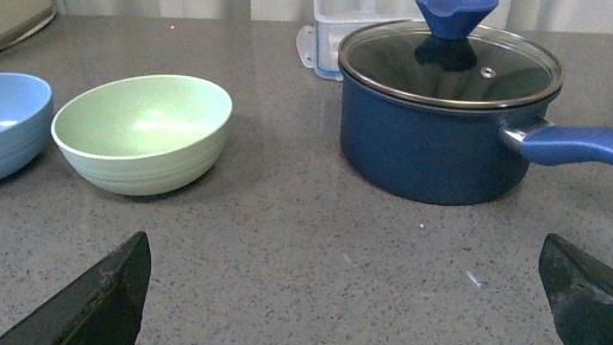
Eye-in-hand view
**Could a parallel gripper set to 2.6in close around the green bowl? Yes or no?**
no

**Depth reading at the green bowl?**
16.4in

